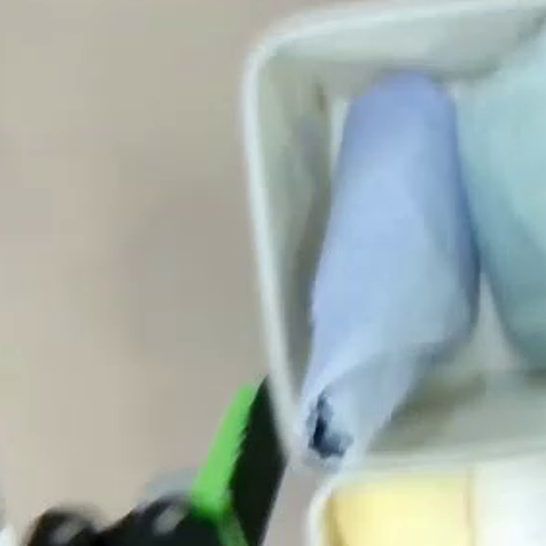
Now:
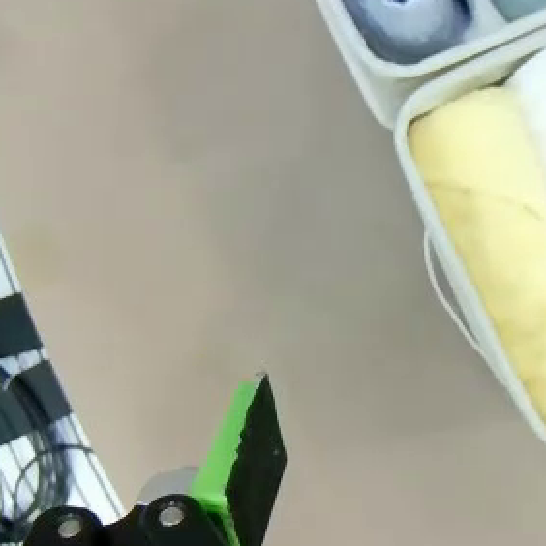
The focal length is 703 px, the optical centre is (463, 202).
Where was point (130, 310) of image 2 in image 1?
[72, 463]
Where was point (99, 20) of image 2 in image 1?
[98, 170]
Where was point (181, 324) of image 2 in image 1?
[113, 495]
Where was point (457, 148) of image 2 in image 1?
[380, 523]
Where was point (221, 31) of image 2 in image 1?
[213, 237]
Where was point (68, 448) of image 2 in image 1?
hidden
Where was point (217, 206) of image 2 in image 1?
[169, 410]
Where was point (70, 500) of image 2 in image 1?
[3, 533]
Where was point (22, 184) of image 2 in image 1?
out of view
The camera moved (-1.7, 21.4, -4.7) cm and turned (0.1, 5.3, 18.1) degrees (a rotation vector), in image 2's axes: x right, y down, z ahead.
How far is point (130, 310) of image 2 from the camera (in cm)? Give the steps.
Match in image 1: (72, 463)
Lens distortion: too large to triangulate
Depth: about 48.2 cm
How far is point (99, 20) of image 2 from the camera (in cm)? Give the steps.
Match in image 1: (98, 170)
Lens distortion: too large to triangulate
Depth: about 49.4 cm
